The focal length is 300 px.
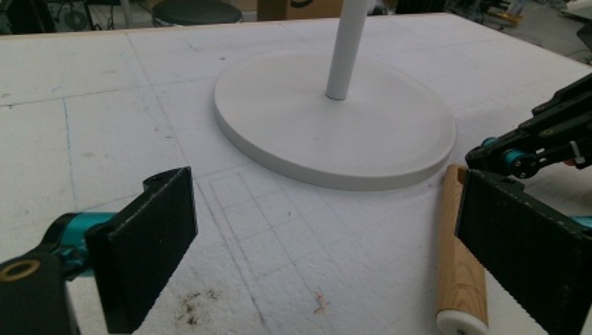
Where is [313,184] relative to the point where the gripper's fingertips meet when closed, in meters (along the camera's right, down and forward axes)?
(0.002, 0.004, 0.089)

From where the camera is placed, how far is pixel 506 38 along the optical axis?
52.7 centimetres

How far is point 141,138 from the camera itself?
0.216 m

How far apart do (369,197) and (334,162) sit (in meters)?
0.033

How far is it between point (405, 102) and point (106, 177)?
0.811ft

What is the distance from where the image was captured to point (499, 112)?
12.32 inches

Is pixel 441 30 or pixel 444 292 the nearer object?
pixel 444 292

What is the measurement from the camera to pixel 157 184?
0.080 metres

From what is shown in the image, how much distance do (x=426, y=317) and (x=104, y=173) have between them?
0.199 m

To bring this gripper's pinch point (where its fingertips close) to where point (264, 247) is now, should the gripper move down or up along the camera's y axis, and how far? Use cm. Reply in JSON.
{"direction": "down", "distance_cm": 3.6}

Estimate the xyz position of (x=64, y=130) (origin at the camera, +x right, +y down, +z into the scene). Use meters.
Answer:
(-0.163, -0.026, 0.212)

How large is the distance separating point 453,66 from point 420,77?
0.074 meters

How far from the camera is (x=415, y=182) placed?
0.215 metres

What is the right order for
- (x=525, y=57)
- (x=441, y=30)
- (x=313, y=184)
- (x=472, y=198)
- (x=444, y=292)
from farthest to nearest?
1. (x=441, y=30)
2. (x=525, y=57)
3. (x=313, y=184)
4. (x=444, y=292)
5. (x=472, y=198)

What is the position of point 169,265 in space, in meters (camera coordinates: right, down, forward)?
(-0.034, 0.026, 0.081)

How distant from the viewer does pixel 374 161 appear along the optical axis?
21.1 centimetres

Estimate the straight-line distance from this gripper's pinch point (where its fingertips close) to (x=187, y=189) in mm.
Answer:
48

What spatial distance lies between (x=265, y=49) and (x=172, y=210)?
0.318 m

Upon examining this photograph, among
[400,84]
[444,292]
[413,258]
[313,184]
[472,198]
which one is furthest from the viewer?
[400,84]

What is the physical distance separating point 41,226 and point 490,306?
23.3cm

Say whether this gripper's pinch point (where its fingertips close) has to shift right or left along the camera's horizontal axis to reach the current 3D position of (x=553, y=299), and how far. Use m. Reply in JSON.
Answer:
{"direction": "right", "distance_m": 0.045}

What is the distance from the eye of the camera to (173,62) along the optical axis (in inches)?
12.14

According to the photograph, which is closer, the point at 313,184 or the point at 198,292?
the point at 198,292

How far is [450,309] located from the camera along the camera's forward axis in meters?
0.131

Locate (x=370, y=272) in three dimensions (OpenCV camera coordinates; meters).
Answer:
(0.039, 0.055, 0.159)

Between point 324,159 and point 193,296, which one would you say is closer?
point 193,296

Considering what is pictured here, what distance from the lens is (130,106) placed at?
0.242 metres
